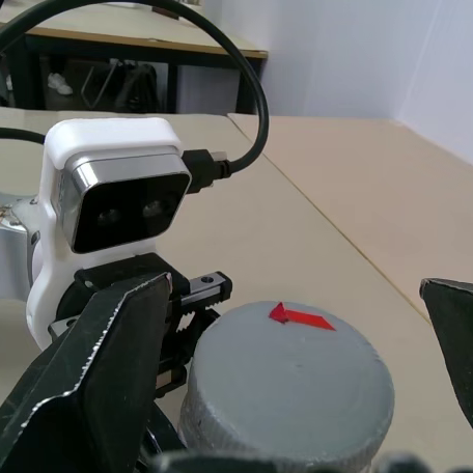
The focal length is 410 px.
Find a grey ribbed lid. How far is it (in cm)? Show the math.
Position in the image: (287, 389)
Edges: (192, 359), (391, 421)
Span in the image = sqrt((391 - 192)^2 + (421 - 359)^2) = 208 px
Physical span ≈ 4.6 cm
Distance = focal length * physical span / span in the image = 410 * 4.6 / 208 = 9.1 cm
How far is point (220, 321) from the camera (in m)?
0.106
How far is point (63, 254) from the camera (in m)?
0.158
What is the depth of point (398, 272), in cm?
40.2
